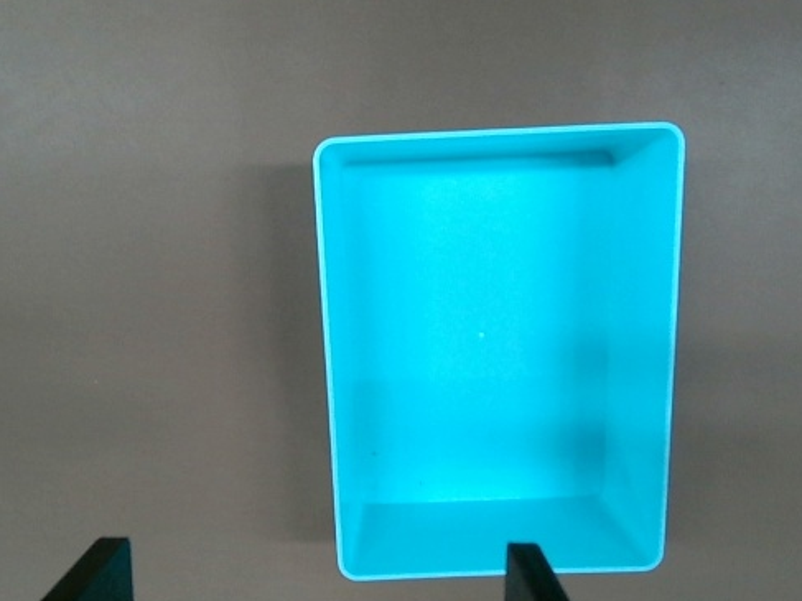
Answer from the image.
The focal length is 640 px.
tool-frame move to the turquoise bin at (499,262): 0.125 m to the right, then 0.066 m up, then 0.375 m forward
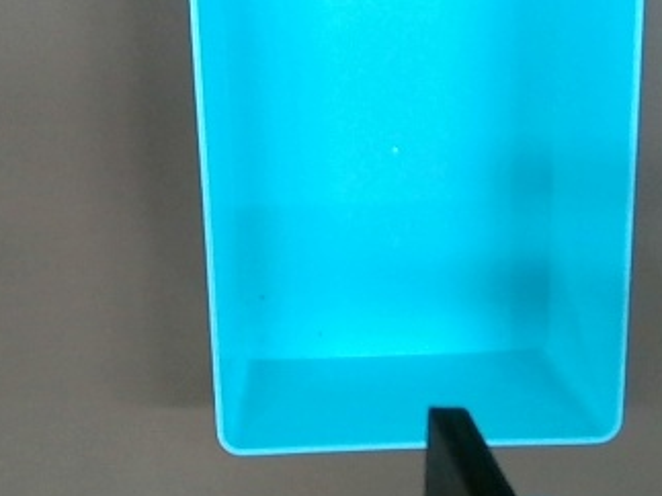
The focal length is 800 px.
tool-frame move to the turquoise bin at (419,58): 0.125 m to the right, then 0.066 m up, then 0.375 m forward
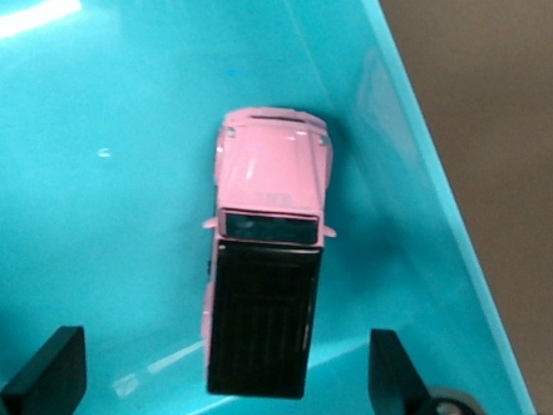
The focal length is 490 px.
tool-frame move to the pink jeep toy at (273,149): 0.016 m to the right, then 0.060 m up, then 0.051 m forward
